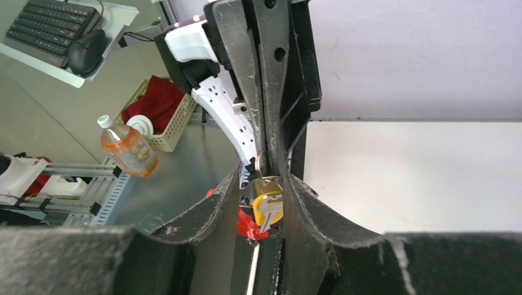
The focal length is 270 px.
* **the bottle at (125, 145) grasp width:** 9 centimeters
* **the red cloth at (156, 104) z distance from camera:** 89 centimeters
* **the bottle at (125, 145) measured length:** 20 centimeters
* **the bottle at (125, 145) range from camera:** 66 centimeters
